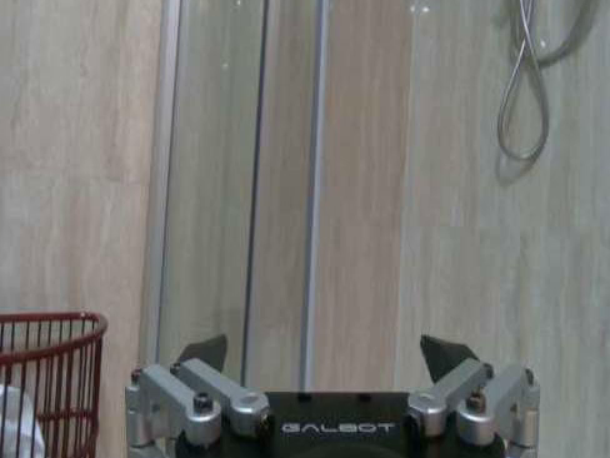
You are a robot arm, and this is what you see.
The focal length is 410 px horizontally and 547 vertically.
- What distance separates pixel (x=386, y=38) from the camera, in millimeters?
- Roughly 1374 mm.
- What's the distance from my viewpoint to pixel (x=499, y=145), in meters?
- Roughly 1.183 m.
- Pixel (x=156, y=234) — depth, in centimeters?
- Roughly 87.2 cm.
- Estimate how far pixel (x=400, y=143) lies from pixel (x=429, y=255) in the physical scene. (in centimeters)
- Roughly 31.9 cm.
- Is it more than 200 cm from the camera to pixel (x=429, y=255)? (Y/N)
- N.
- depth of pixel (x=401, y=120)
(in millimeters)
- Roughly 1434 mm.
